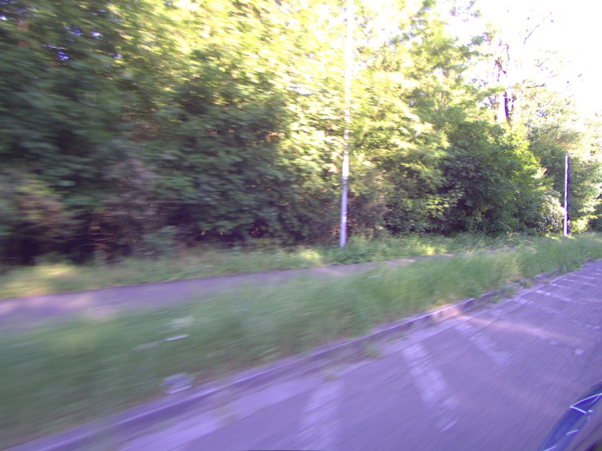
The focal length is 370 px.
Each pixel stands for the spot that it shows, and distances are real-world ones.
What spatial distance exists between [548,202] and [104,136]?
33.3 meters

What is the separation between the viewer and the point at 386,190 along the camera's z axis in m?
14.7

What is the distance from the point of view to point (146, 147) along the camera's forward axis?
27.1 ft

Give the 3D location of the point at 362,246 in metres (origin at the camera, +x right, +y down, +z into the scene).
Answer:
(2.01, 0.66, 12.32)

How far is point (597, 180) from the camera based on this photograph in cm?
4653

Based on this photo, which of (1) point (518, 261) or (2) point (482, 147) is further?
(2) point (482, 147)

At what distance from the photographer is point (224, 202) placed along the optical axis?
947 centimetres

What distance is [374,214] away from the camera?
1552 cm

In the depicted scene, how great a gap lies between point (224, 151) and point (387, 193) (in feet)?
27.3

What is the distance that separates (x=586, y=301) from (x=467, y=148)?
12.1m

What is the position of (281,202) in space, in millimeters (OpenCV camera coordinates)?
(-574, -660, 11065)

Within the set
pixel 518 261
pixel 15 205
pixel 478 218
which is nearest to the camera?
pixel 15 205

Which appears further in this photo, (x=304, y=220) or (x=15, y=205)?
(x=304, y=220)

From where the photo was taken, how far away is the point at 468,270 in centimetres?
792

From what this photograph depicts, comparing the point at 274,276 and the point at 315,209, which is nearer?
the point at 274,276

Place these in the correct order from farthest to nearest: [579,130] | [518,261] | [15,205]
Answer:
[579,130] → [518,261] → [15,205]

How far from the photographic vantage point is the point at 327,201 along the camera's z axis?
13.8 metres

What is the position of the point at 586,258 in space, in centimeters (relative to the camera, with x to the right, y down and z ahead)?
(1243, 138, 1702)

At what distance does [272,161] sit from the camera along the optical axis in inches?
398

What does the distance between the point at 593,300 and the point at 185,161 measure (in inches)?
354

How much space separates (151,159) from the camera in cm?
832

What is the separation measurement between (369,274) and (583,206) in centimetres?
5136

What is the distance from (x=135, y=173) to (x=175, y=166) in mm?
1233
